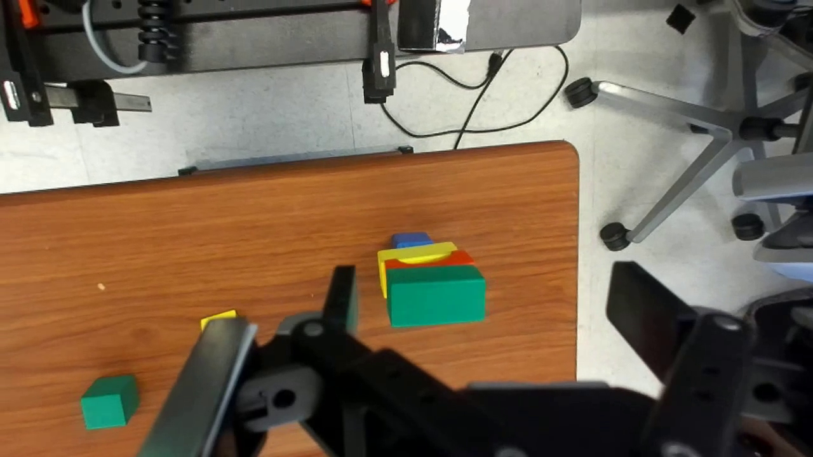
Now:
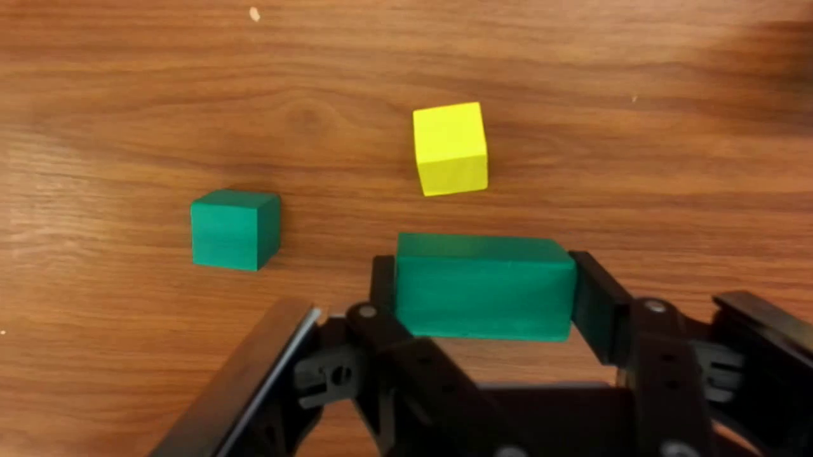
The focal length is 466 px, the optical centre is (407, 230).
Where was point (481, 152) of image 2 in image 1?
hidden
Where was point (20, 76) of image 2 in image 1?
out of view
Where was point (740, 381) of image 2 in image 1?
on the gripper
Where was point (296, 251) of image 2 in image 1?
[150, 401]
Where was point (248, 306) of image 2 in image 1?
[127, 438]
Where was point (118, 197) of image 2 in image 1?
[31, 395]
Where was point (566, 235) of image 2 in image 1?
hidden
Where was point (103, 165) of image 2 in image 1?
[18, 379]
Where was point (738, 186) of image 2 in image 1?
[372, 325]
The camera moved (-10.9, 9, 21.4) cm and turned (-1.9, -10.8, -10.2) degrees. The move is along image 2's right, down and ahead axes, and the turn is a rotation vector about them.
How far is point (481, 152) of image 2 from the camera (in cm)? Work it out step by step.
In image 1: hidden, so can't triangulate
Depth by eye ≈ 18.8 cm
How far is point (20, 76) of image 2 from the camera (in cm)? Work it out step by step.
In image 1: out of view, so can't triangulate
Depth by eye ≈ 22.2 cm
